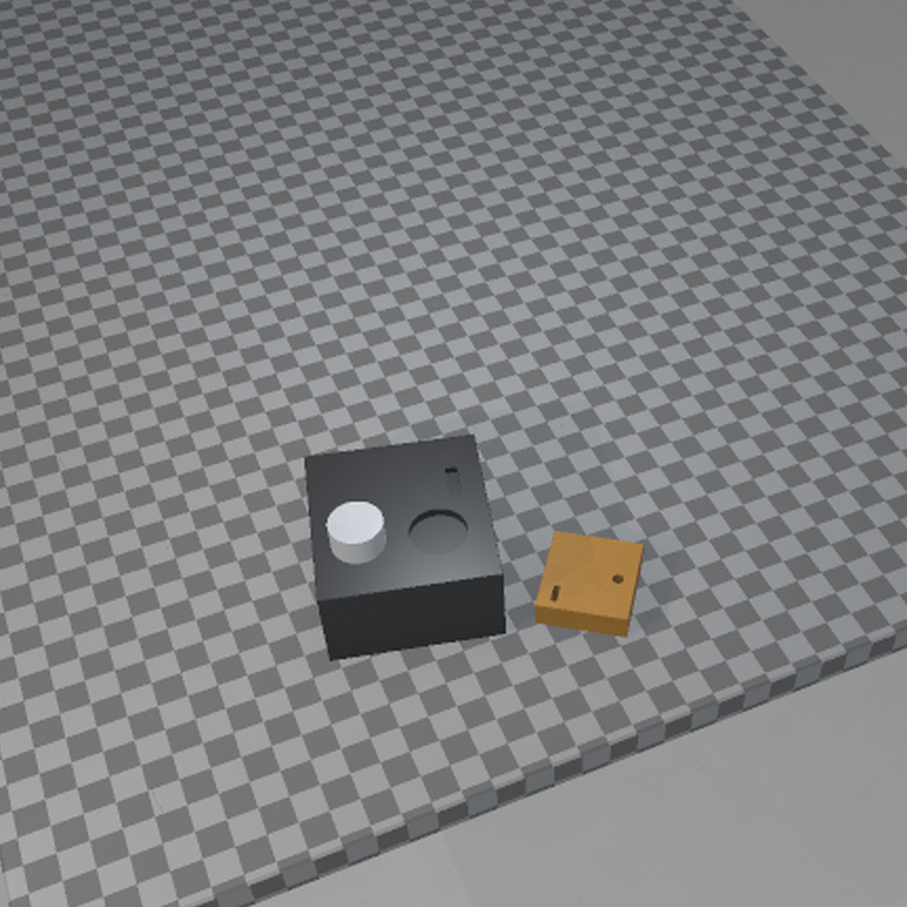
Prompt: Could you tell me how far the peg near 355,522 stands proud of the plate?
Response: ~0.02 m

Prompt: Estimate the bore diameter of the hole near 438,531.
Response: ~0.04 m

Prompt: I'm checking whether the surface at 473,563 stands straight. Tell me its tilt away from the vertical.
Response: ~90°

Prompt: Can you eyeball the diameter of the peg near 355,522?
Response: ~0.04 m

